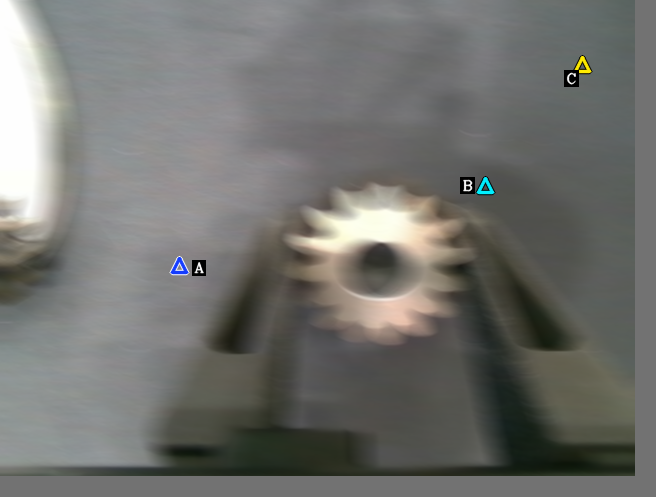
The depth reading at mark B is 12.3cm.
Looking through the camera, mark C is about 11.1cm away.
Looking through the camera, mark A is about 14.1cm away.
